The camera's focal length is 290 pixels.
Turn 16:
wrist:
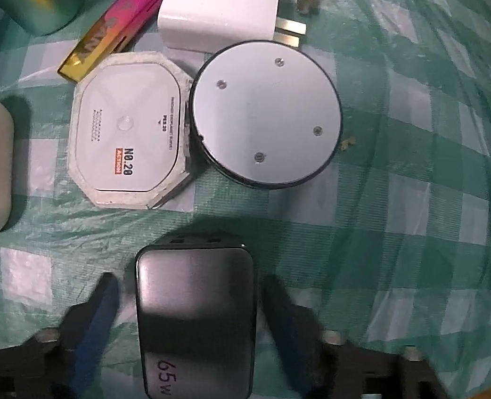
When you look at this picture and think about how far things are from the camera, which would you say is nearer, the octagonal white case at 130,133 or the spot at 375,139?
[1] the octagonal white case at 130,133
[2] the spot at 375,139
[1]
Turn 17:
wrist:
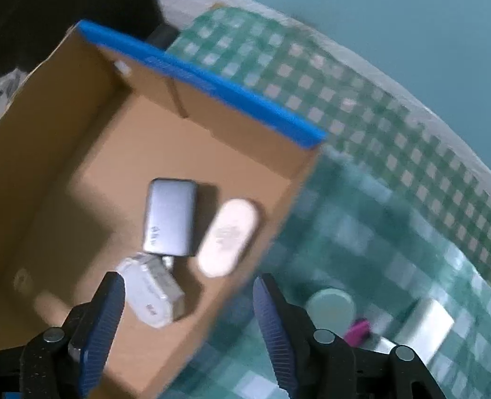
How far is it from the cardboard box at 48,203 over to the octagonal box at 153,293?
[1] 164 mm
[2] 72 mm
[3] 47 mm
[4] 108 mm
[1]
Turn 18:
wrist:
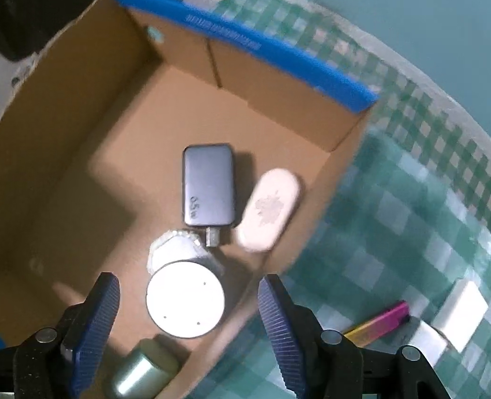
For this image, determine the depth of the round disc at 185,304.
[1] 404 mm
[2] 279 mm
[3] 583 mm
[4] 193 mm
[4]
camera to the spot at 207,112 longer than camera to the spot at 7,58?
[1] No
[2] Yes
[1]
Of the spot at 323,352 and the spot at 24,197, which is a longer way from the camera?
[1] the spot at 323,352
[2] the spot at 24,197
[2]
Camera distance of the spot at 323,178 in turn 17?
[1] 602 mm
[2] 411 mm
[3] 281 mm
[3]
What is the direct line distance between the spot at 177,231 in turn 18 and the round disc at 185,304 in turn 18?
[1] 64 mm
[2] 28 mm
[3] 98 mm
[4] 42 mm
[1]
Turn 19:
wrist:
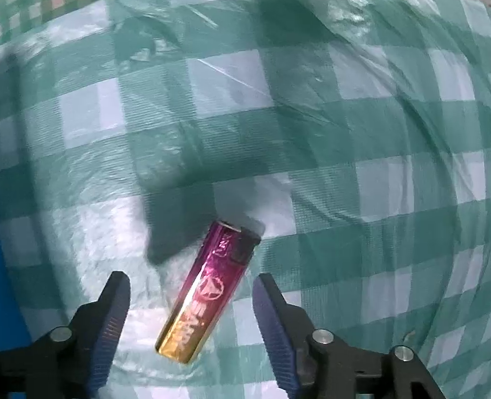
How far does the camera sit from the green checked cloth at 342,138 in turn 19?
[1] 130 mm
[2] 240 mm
[1]
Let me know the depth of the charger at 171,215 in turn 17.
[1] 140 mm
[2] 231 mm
[2]
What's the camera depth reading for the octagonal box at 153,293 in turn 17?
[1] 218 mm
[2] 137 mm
[1]
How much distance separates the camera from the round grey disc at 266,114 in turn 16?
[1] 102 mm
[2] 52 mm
[1]
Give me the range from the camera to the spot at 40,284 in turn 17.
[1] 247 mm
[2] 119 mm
[1]
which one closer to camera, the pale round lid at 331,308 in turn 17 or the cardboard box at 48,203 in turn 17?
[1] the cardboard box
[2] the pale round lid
[2]
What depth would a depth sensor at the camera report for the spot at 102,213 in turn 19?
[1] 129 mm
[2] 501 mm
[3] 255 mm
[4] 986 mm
[1]
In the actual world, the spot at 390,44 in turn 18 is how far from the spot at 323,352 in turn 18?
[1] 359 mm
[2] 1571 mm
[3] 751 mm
[3]
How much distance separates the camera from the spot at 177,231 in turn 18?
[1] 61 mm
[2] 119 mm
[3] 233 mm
[3]
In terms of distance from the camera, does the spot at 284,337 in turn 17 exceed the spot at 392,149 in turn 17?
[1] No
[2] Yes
[1]
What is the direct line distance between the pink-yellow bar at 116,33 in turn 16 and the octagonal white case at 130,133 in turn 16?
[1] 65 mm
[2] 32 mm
[1]
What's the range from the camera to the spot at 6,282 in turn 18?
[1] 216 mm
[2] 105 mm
[1]
